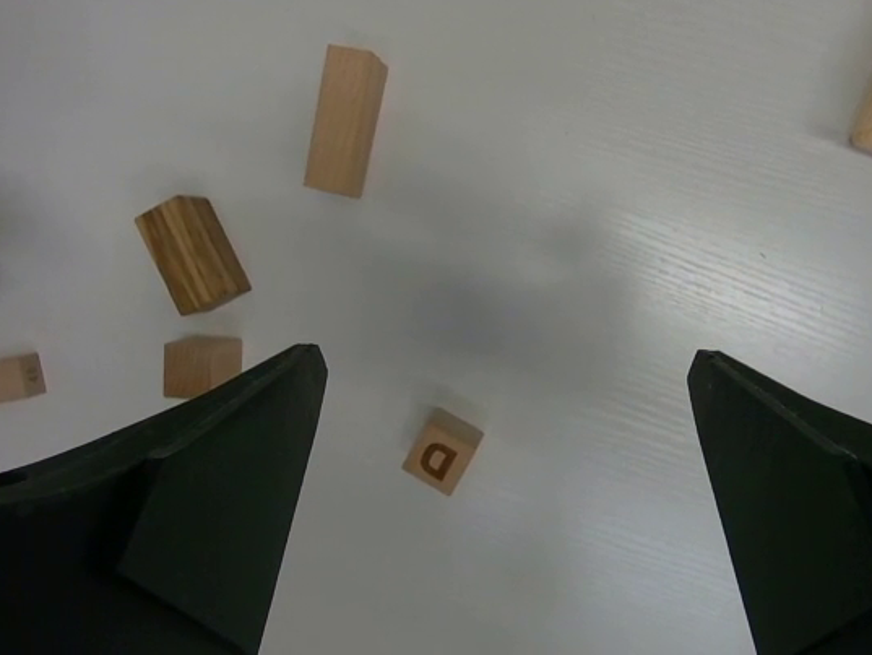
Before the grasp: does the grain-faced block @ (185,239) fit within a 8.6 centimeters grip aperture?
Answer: yes
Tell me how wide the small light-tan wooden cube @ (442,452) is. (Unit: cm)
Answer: Maybe 3.0 centimeters.
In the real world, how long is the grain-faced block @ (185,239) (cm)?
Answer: I make the grain-faced block @ (185,239) about 6.2 centimeters.
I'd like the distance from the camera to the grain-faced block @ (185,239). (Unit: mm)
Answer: Estimated at 339 millimeters.
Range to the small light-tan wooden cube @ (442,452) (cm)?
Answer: 33.2 centimeters from the camera.
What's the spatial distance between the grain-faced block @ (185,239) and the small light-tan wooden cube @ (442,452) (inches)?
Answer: Around 7.0 inches.
